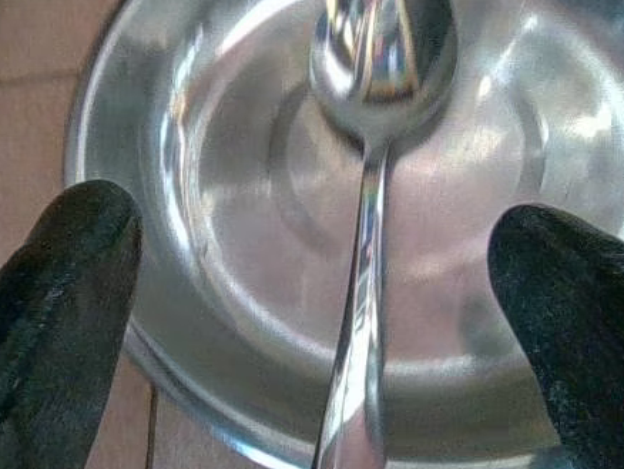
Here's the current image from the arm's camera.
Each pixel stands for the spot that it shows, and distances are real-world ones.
(1) how far between pixel (71, 210) and pixel (47, 408)
Solution: Somewhere around 34 mm.
(2) If you measured straight from pixel (137, 248) to pixel (547, 47) with a ruler, what would you get?
Solution: Looks like 123 mm.
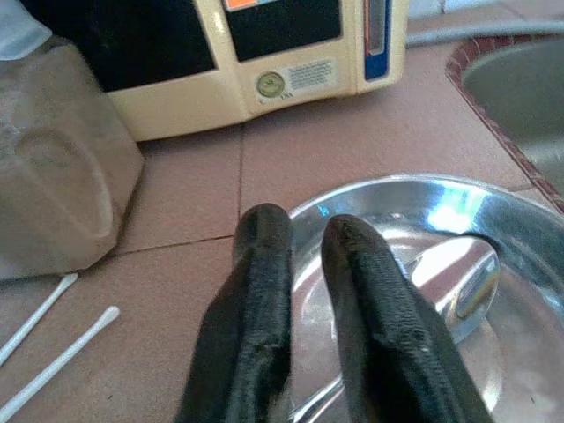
(3) how far between pixel (411, 93) and pixel (196, 242)
Solution: Somewhere around 216 mm.
(4) If you measured straight from pixel (548, 152) to pixel (194, 61) with a ruler, what would you get?
Solution: Looks like 409 mm.
